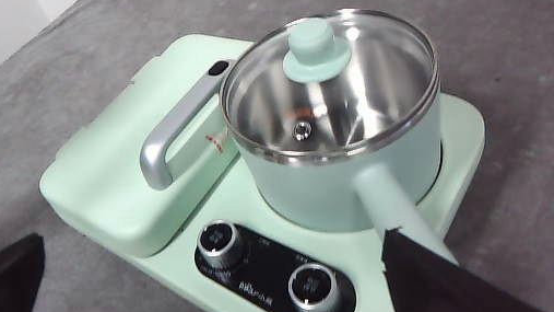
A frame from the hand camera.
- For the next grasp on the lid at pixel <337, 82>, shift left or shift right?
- right
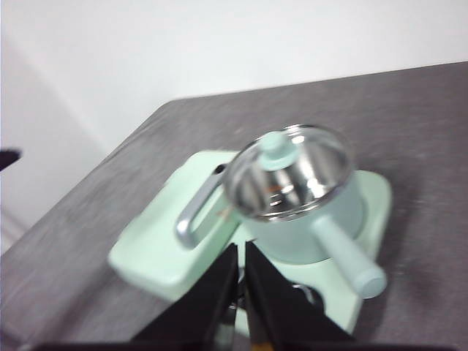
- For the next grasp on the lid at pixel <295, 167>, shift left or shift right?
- right
